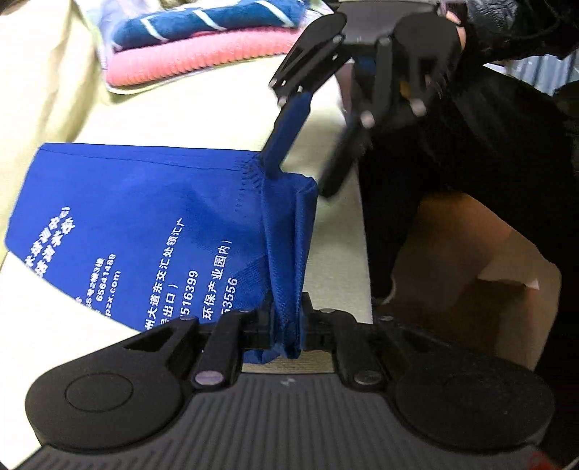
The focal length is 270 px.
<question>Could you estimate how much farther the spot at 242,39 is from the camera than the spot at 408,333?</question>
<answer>0.375 m</answer>
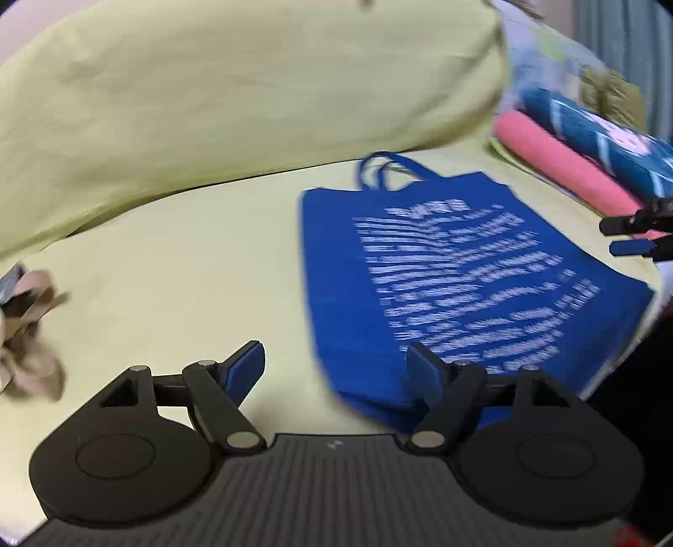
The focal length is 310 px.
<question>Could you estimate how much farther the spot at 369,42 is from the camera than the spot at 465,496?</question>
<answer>0.419 m</answer>
